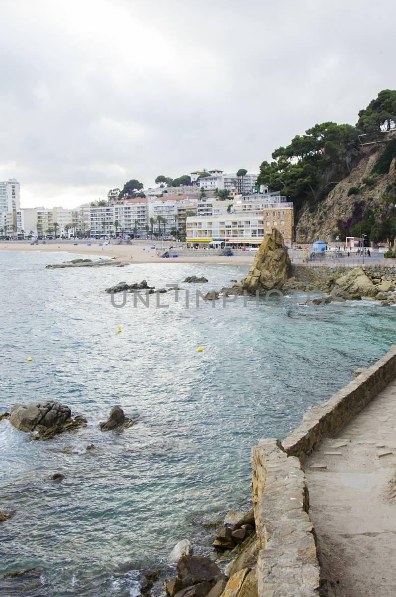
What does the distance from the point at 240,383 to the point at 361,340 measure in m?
10.1

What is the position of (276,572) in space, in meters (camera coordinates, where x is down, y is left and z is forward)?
(2.60, -0.75, 5.07)

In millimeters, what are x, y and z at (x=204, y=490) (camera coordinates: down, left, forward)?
(4527, -150, 12694)

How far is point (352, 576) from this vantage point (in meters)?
5.92

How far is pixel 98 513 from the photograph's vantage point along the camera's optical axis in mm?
11966

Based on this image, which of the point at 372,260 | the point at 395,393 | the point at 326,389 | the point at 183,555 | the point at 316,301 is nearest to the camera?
the point at 183,555

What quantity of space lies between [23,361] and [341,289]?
1238 inches

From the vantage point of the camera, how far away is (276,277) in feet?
178

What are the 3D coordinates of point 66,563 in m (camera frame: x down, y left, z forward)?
(5.00, 2.49, 10.30)

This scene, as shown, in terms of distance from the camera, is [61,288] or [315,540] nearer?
[315,540]

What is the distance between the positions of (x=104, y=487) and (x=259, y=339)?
703 inches

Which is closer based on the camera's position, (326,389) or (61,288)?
(326,389)

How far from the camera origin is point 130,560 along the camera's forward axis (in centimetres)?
1026

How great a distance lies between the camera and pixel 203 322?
120 ft

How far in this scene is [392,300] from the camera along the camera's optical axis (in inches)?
1675

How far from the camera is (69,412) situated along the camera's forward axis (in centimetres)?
1791

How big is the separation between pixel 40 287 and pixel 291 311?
35.1 metres

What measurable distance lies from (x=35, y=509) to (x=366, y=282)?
133ft

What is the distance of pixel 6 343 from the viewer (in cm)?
3159

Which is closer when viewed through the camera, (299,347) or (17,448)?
(17,448)

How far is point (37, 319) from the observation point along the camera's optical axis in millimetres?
40058

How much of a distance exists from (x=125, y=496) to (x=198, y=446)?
312cm

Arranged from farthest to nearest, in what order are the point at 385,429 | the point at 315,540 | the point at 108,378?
the point at 108,378
the point at 385,429
the point at 315,540
